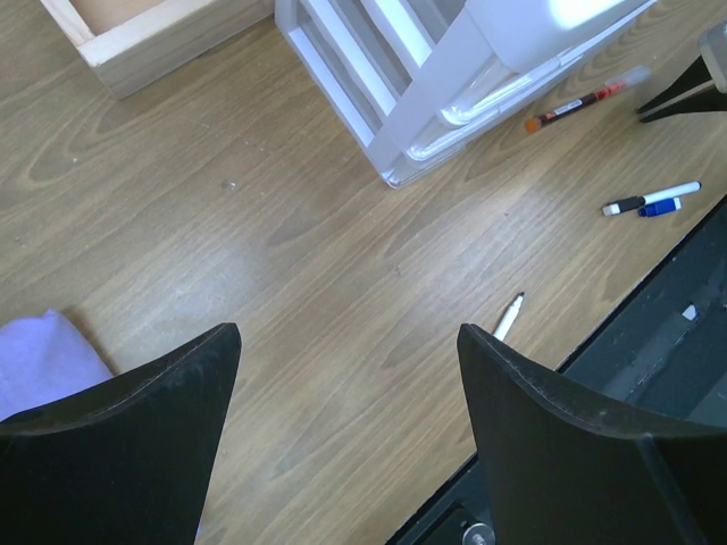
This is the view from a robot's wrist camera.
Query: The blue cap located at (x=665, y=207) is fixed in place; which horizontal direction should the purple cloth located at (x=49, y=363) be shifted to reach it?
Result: right
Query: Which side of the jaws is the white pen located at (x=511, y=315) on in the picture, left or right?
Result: right
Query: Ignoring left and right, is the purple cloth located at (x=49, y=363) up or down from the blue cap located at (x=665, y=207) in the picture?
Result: down
